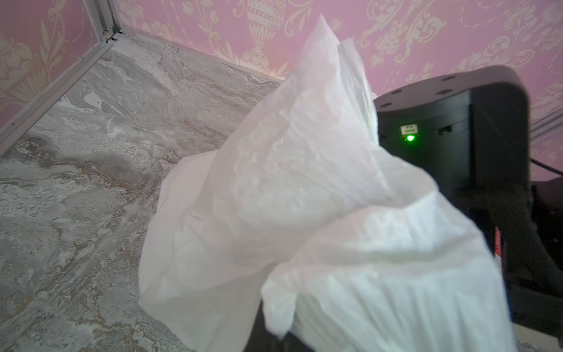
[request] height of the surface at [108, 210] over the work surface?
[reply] 0.000m.
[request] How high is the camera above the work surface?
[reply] 0.276m.
